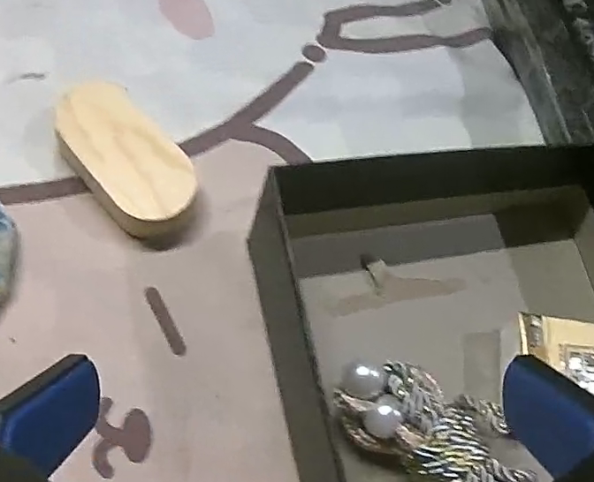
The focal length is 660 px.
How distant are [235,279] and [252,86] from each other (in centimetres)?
10.5

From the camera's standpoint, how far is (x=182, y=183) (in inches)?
11.72

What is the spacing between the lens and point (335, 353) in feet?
0.945

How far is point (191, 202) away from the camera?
298 millimetres

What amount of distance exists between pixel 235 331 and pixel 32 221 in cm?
10.8

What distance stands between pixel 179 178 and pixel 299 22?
0.406ft

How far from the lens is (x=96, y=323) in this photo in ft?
0.915

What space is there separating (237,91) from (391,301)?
13.2 centimetres

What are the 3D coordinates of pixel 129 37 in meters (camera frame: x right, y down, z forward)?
(-0.092, -0.109, 0.336)

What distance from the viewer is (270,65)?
34.1 cm

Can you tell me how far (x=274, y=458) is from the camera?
0.269m

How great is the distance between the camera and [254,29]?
35.0cm

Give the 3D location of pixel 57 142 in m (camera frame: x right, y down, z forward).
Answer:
(-0.117, -0.047, 0.303)

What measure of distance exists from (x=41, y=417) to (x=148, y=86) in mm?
242

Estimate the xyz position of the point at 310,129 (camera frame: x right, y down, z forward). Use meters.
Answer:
(0.007, -0.056, 0.329)

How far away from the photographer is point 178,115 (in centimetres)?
32.0

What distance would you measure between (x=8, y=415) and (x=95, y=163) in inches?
8.11

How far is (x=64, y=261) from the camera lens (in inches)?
11.24
